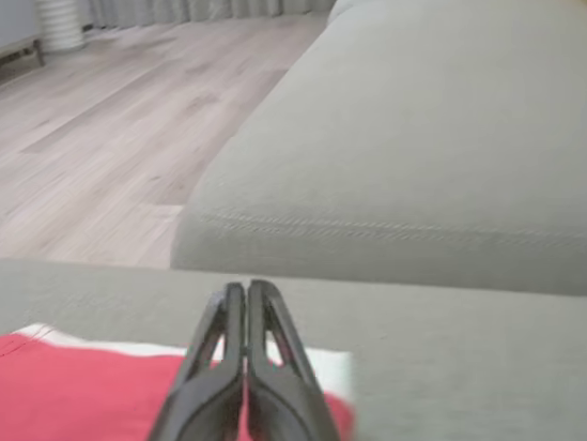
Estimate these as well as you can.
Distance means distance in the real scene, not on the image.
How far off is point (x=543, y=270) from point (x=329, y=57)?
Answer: about 21.0 inches
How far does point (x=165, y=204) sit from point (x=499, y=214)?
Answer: about 36.5 inches
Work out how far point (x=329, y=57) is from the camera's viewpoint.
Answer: about 33.3 inches
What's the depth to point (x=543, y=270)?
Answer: about 16.5 inches
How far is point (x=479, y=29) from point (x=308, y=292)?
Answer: about 28.2 inches
